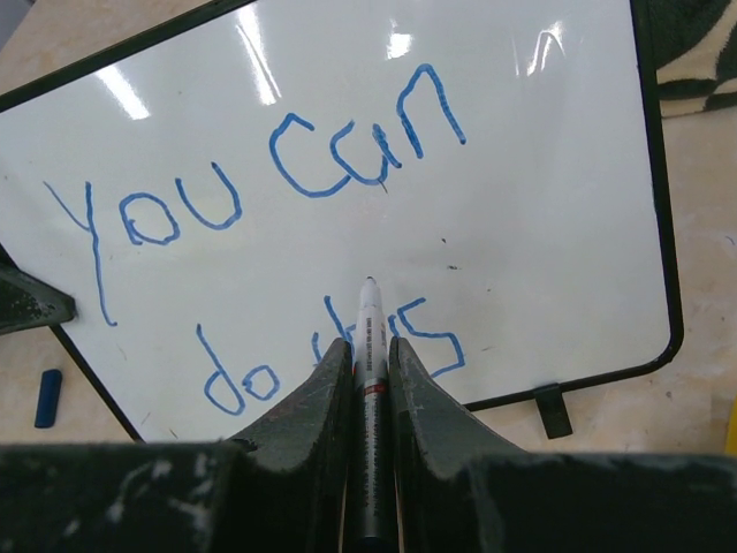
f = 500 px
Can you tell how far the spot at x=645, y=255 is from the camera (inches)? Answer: 8.4in
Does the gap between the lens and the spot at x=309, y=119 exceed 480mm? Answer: no
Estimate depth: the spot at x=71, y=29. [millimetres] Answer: 622mm
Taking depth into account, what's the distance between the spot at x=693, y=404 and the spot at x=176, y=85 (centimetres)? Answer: 28.7cm
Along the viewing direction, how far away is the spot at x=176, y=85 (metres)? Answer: 0.197m
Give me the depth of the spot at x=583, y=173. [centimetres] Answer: 19.9cm
